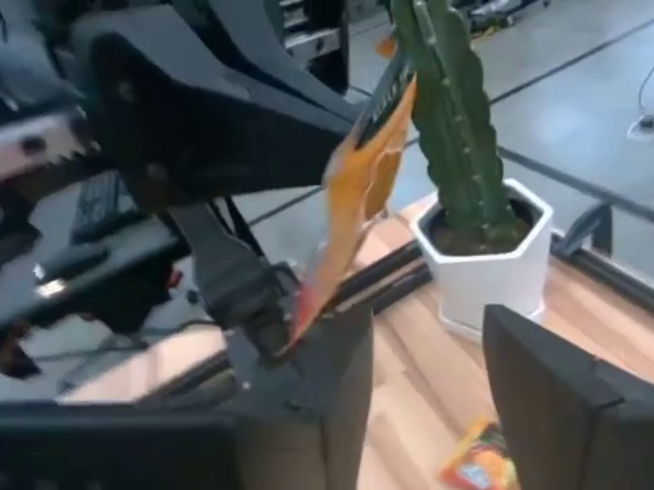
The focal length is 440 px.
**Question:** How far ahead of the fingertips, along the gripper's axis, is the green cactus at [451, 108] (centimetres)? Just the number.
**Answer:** 28.2

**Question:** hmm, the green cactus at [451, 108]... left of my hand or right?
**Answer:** right

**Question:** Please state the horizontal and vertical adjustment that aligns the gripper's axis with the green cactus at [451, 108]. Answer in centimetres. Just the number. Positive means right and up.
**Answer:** [3.8, 3.6]

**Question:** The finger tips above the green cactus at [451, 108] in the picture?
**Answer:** no

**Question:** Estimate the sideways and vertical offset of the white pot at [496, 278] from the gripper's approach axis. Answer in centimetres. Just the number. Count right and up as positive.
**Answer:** [9.1, -12.2]

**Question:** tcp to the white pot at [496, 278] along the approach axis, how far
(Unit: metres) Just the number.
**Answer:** 0.294

